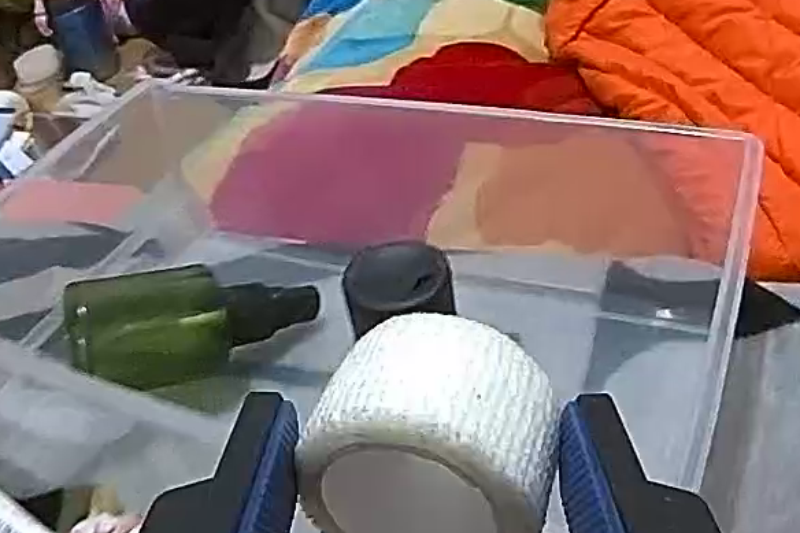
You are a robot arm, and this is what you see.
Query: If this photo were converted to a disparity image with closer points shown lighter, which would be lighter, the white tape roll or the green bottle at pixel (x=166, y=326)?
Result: the white tape roll
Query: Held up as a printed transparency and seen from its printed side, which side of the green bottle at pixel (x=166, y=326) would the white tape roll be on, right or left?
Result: right
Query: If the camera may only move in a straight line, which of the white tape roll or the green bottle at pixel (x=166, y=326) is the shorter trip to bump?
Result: the white tape roll
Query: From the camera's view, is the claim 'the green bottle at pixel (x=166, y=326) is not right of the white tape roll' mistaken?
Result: no
